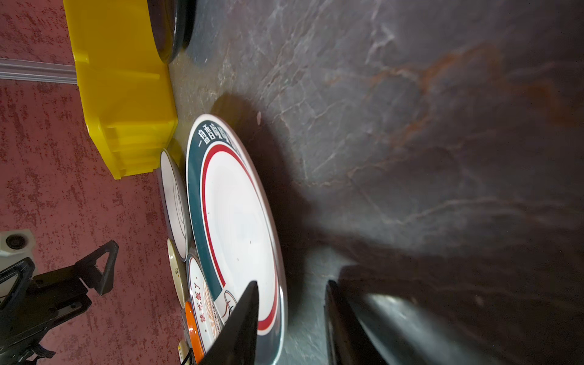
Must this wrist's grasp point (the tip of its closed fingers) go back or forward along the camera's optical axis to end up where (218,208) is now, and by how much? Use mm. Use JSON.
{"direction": "forward", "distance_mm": 106}

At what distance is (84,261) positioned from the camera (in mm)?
322

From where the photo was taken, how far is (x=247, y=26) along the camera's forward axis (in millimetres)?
122

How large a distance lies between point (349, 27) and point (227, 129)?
0.255ft

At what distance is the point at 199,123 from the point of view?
16.2 centimetres

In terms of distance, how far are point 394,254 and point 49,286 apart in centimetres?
44.6

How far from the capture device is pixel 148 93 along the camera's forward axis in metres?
0.28

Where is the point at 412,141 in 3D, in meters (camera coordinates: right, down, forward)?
(0.038, -0.010, 0.062)

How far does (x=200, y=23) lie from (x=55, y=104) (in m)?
0.69

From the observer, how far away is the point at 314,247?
0.344 feet

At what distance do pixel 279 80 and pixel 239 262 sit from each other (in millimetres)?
139

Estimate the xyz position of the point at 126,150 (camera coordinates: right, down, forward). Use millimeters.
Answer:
(-273, -43, 345)

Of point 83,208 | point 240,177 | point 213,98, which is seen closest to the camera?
point 240,177

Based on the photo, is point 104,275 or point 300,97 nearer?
point 300,97

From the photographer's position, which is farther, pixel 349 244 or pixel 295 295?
pixel 295 295

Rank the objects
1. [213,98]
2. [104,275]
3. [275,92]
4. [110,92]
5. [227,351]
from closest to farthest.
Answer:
[227,351]
[275,92]
[213,98]
[110,92]
[104,275]

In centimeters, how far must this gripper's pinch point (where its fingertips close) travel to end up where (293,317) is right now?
4.9

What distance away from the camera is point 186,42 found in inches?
8.58

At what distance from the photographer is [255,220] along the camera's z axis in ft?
0.47

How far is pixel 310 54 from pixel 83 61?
0.30 metres

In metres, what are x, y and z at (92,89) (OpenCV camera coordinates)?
(-0.230, -0.096, 0.240)

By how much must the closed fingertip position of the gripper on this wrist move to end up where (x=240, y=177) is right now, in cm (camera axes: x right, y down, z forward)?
(-3.4, -5.0, 5.6)

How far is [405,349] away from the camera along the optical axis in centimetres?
7.4

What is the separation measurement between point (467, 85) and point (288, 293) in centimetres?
12.9

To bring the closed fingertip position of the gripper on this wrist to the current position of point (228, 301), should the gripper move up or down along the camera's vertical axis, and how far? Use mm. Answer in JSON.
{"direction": "down", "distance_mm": 63}

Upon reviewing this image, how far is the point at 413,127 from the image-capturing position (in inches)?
2.41

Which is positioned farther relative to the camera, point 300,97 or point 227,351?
point 300,97
